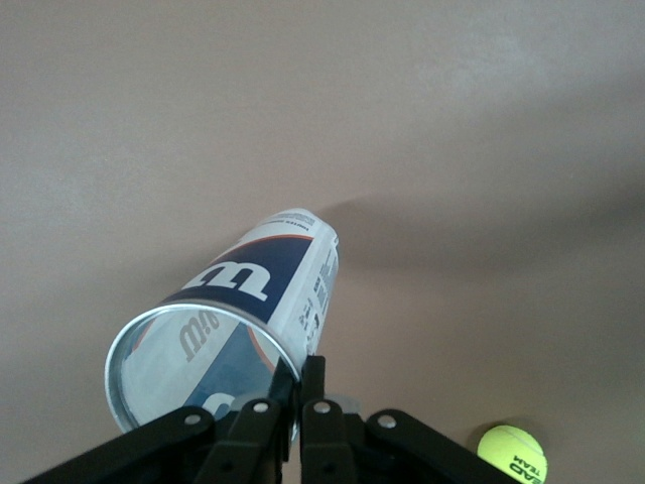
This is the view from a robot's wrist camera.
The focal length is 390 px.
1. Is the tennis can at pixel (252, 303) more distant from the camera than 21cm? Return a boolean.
False
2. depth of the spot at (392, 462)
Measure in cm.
10.4cm.
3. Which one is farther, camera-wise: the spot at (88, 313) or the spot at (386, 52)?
Looks like the spot at (88, 313).
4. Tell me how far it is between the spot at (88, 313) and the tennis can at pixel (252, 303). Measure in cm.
It comes to 35.9cm.
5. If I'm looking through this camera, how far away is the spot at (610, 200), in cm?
Roughly 38.9cm.
